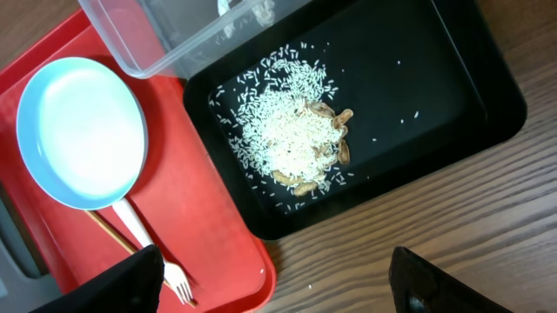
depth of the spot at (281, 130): 301 millimeters
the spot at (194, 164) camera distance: 334 millimeters
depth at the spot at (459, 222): 285 millimeters
